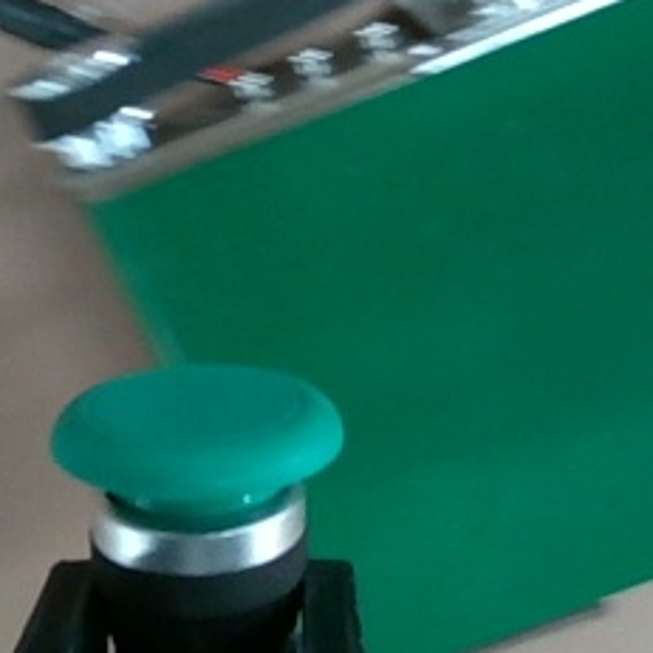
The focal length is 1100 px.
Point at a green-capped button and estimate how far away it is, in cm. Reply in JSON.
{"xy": [196, 445], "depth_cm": 13.9}
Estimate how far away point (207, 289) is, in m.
0.24
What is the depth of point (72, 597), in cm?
14.8
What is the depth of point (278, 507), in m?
0.14
